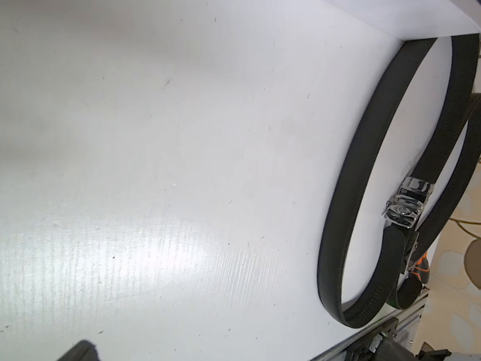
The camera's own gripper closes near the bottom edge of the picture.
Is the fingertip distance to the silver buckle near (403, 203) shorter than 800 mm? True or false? True
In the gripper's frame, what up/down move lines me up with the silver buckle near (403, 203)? Down 111 mm
